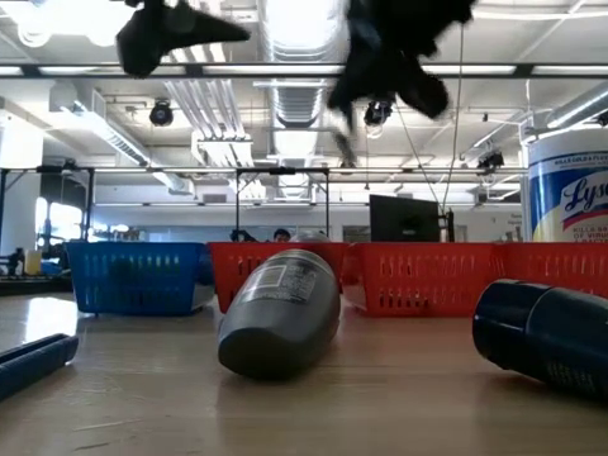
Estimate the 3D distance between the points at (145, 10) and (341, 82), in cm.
18.1
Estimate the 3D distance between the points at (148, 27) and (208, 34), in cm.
5.1
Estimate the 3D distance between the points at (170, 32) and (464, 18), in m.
0.260
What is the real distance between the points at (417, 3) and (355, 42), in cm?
6.0
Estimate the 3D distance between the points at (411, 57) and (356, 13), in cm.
8.5
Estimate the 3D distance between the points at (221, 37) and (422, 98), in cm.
21.4
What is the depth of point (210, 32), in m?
0.369
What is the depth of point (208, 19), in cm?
37.9
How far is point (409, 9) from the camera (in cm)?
35.4
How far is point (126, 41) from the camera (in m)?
0.369
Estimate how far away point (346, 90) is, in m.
0.381
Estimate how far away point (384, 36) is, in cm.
34.6
